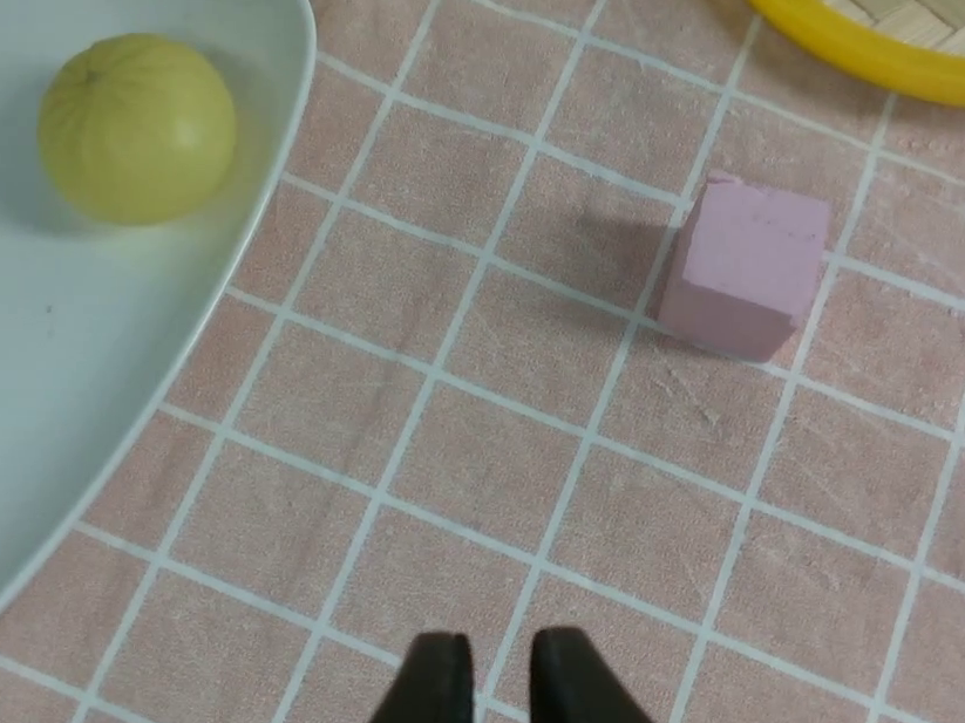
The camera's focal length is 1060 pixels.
| estimated width of the pink cube (centimeters) | 4 |
